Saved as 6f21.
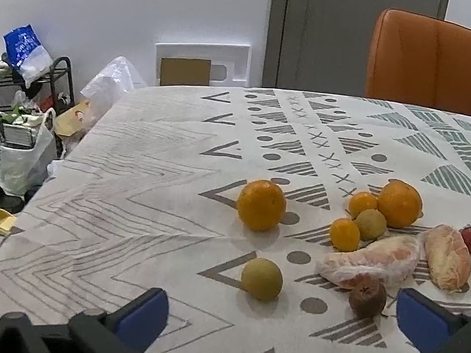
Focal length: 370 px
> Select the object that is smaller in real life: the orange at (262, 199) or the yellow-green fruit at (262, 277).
the yellow-green fruit
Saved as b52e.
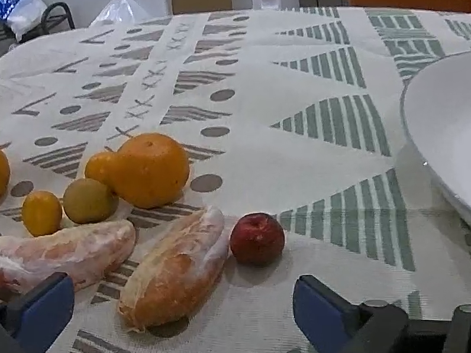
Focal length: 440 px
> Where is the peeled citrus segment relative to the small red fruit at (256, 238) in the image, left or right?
left
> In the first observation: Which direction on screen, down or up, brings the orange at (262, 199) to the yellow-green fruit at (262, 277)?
down
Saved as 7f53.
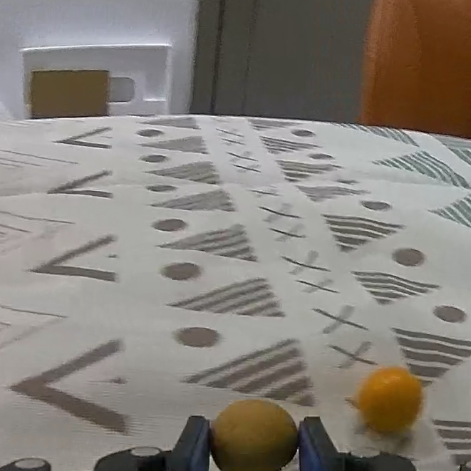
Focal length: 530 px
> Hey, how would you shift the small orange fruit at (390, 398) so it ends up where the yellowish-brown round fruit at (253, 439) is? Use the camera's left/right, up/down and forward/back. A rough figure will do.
2 inches to the left, 0 inches down, 2 inches back
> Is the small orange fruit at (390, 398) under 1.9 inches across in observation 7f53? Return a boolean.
true
